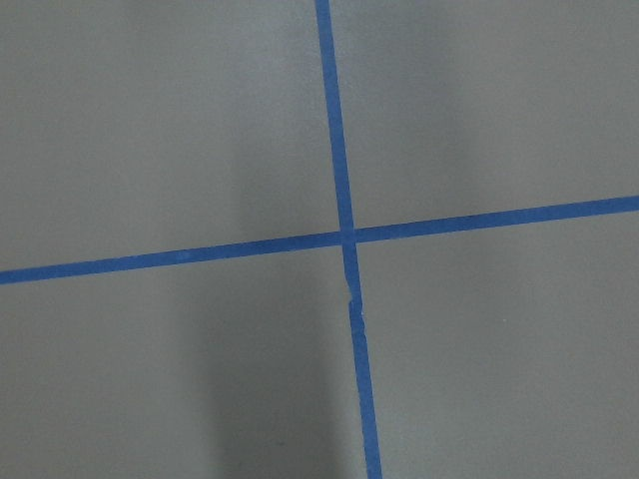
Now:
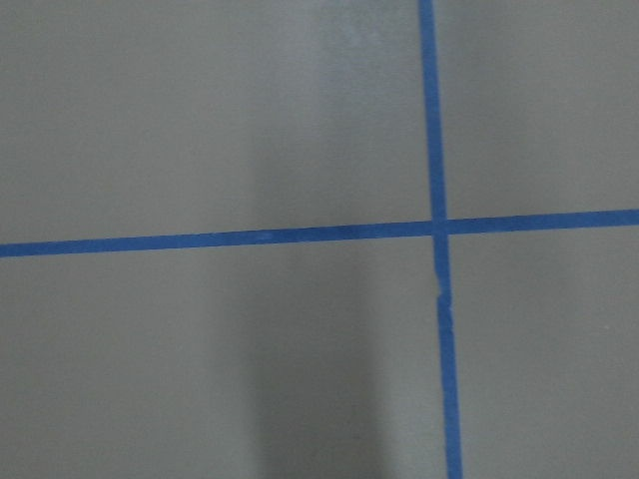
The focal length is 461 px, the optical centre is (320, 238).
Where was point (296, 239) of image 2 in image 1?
[214, 256]
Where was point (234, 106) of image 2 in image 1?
[150, 132]
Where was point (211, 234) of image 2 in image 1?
[133, 255]
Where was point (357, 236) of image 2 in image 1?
[272, 249]
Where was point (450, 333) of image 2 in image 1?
[363, 337]
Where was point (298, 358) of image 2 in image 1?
[221, 371]
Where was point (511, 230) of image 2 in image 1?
[413, 235]
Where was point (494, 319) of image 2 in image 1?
[402, 321]
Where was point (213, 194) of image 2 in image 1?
[133, 217]
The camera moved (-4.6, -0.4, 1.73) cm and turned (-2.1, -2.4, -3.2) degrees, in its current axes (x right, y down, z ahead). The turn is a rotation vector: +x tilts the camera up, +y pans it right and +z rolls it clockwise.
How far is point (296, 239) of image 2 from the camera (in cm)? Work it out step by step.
Same point in image 1: (214, 256)
Lens distortion: small
Without the rotation = (214, 256) rotated by (2.1, 2.4, 3.2) degrees = (234, 234)
Disparity in x = 234 - 296 = -62 px
Pixels from centre = 234 - 320 = -86 px
Depth = (focal length · move right - pixels from centre · move ahead) / disparity = (461 · (-4.6) - (-86) · 1.73) / (-62) = (-2120.6 - (-148.78)) / (-62) = -1971.82 / (-62) = 31.8 cm
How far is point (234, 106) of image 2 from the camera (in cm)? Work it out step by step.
Same point in image 1: (150, 132)
Lens distortion: small
Without the rotation = (150, 132) rotated by (2.1, 2.4, 3.2) degrees = (177, 107)
Disparity in x = 177 - 234 = -57 px
Pixels from centre = 177 - 320 = -143 px
Depth = (focal length · move right - pixels from centre · move ahead) / disparity = (461 · (-4.6) - (-143) · 1.73) / (-57) = (-2120.6 - (-247.39)) / (-57) = -1873.21 / (-57) = 32.9 cm
